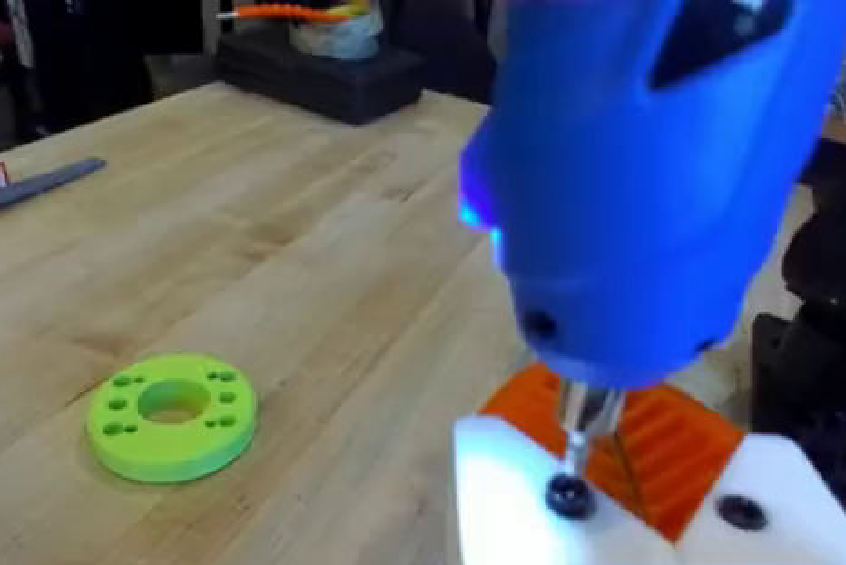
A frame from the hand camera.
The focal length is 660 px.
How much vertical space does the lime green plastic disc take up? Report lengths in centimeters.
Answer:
2.0 centimeters
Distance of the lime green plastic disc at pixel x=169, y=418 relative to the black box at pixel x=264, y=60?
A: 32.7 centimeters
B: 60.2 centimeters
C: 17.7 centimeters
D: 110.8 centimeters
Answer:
B
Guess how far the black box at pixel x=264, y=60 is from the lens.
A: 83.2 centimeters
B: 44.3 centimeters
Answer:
A
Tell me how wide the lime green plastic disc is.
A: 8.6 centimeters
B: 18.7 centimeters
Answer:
A
